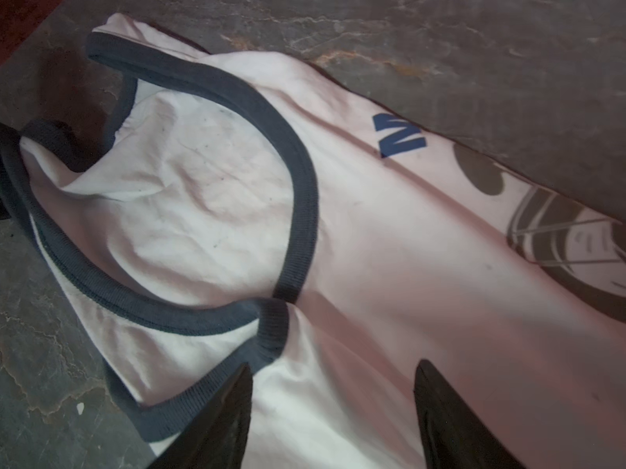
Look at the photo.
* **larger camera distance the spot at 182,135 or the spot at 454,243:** the spot at 182,135
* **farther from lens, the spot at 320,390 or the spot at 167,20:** the spot at 167,20
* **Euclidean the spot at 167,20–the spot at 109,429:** 308 mm
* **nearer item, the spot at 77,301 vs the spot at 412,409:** the spot at 412,409
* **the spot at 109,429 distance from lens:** 175 mm
